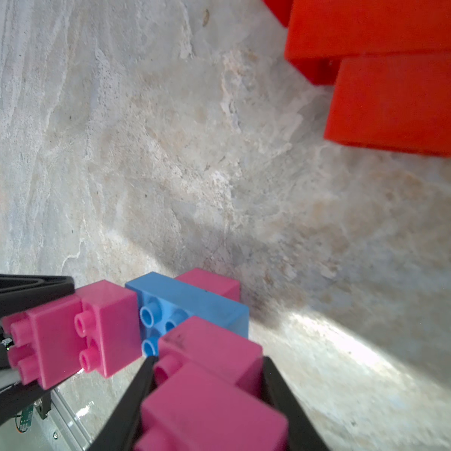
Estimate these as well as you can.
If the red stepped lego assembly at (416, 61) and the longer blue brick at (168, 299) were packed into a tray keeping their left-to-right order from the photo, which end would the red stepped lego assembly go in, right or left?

right

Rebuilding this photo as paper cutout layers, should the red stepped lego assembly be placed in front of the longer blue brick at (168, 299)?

yes

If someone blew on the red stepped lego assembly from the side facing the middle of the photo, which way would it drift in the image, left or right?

right

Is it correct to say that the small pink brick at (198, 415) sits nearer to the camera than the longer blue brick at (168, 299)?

yes

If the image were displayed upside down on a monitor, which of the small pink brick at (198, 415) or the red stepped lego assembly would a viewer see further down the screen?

the red stepped lego assembly

